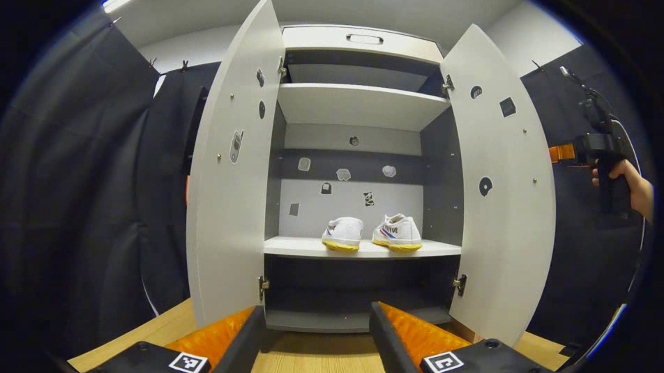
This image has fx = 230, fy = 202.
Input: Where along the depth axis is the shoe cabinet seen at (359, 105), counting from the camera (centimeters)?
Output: about 58.8 cm
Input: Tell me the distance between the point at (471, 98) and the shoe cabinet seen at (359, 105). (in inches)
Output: about 12.0 in
